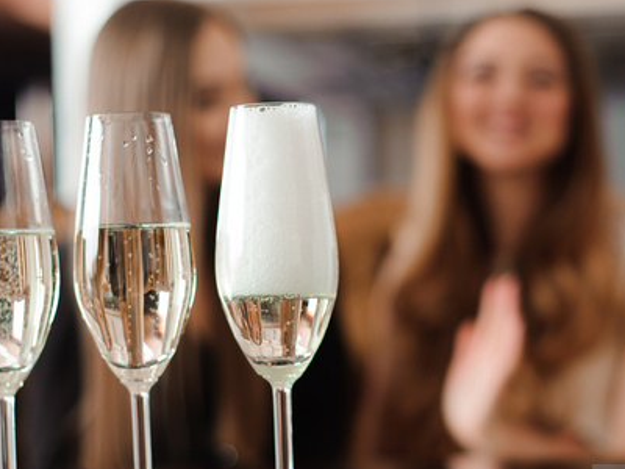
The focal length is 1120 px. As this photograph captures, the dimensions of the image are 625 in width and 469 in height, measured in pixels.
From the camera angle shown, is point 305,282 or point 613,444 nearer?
point 305,282

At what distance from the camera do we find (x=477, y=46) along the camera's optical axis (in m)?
2.25

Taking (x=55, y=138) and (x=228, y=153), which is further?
(x=55, y=138)

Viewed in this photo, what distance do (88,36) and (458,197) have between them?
258 centimetres

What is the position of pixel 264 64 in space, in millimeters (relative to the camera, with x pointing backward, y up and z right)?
(-3245, 487, -136)

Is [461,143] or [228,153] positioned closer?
[228,153]

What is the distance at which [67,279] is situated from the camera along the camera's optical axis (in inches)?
80.1

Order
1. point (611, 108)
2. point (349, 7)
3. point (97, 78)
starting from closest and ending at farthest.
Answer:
point (97, 78), point (611, 108), point (349, 7)

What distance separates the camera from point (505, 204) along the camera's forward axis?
213cm

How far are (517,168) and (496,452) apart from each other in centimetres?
53

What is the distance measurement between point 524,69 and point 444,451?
76 cm

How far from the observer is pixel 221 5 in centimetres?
380

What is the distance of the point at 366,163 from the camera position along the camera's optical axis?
10.1 ft

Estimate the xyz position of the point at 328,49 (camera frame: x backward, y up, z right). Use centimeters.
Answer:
(-355, 58, 5)

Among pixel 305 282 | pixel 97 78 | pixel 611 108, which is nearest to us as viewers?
pixel 305 282

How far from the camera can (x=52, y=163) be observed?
154 inches

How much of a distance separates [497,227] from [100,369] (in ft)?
2.63

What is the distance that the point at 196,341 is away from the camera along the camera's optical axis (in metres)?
2.00

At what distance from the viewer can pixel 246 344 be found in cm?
57

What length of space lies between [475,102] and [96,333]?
167 cm

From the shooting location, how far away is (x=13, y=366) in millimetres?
588

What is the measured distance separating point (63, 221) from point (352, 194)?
103cm

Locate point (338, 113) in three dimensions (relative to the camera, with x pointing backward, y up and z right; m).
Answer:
(-3.33, 0.36, 0.08)
